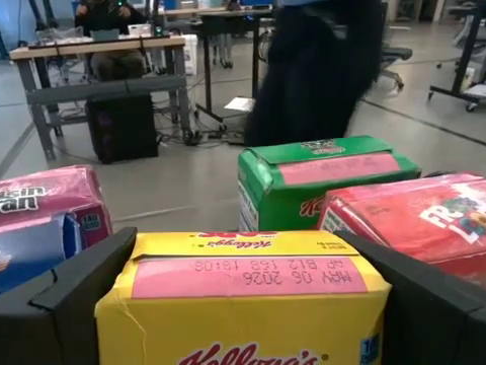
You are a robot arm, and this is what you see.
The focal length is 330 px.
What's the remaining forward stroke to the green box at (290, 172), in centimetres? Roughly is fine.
The approach depth from the fingertips to the green box at (290, 172) is about 5 cm.
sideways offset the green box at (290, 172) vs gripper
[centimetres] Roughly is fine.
The horizontal offset in the image from the tool tip to the green box at (290, 172) is 3 cm to the right.
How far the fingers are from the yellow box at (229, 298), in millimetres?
The Euclidean distance from the gripper fingertips to the yellow box at (229, 298) is 42 mm.
